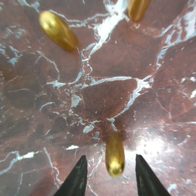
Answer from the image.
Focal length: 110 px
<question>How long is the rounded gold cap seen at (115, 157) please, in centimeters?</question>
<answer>Looks like 3.7 centimeters.</answer>
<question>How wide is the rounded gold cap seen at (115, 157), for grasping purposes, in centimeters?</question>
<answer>Best guess: 1.8 centimeters.</answer>
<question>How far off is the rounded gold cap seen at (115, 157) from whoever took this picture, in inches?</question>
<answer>3.6 inches or so.</answer>
